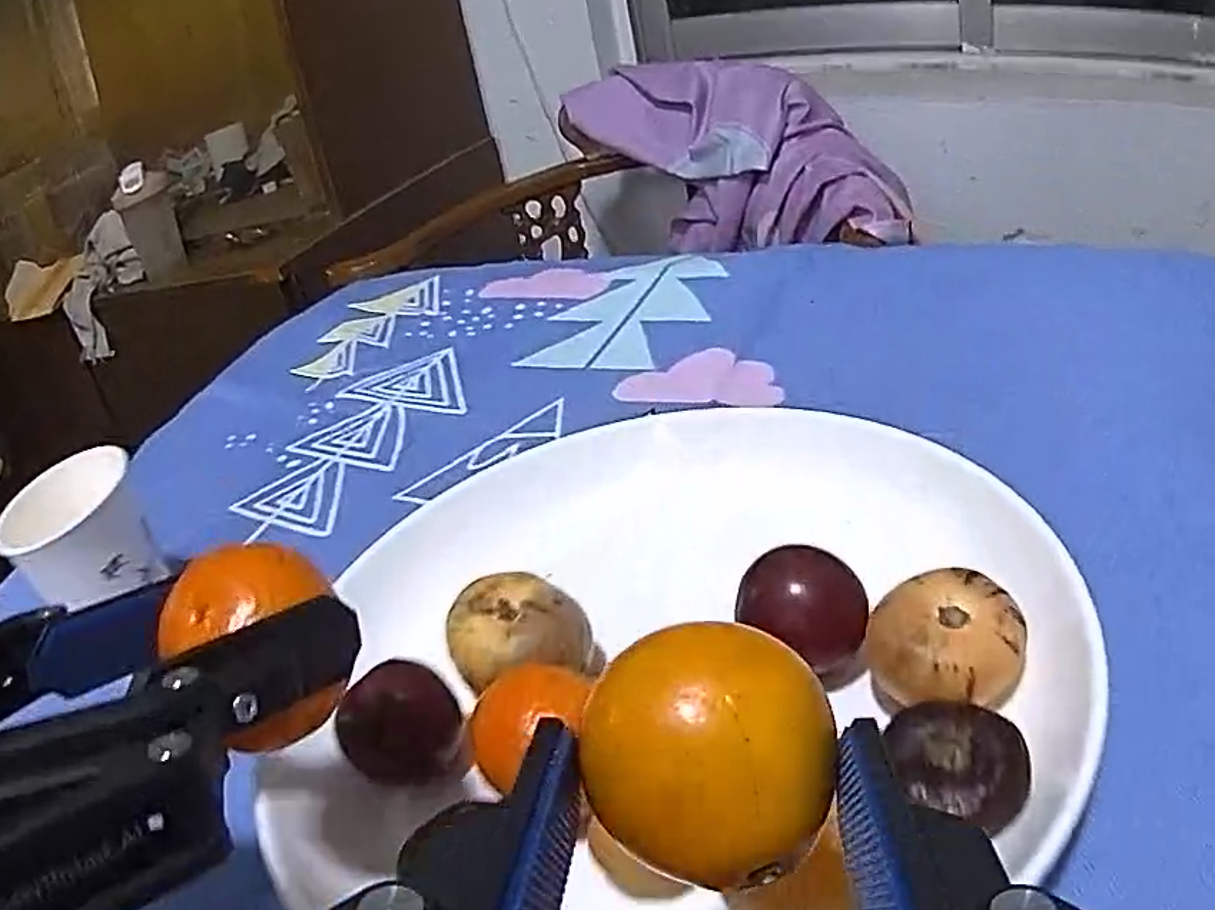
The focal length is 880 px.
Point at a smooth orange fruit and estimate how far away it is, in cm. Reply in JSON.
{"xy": [707, 751], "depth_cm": 11.2}
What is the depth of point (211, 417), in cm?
51.2
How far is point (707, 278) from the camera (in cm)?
52.1
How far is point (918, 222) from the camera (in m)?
1.288
